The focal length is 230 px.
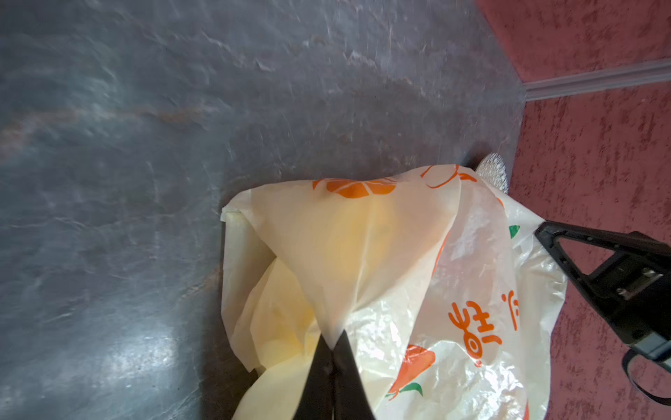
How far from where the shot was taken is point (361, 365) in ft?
0.296

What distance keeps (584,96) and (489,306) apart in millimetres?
741

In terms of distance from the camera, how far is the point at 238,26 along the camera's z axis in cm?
15.2

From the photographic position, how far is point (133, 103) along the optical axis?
125 mm

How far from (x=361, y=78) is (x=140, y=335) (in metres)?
0.253

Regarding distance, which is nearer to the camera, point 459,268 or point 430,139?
point 459,268

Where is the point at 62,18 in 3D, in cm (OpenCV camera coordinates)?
(-12.1, -8.0, 10.5)

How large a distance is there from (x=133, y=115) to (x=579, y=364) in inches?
36.62

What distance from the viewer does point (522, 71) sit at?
0.579 metres

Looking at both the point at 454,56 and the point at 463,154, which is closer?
the point at 454,56

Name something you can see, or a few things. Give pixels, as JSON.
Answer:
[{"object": "plastic bag", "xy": [366, 250]}]

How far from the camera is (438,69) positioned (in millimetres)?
315

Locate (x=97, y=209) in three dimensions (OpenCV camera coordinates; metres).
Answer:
(-0.122, 0.001, 0.121)

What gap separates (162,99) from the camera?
132 mm

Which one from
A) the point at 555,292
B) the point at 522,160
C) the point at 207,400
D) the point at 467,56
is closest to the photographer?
the point at 207,400

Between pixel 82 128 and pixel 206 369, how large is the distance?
0.158m

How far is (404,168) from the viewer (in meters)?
0.296

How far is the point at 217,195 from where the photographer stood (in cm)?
15.8
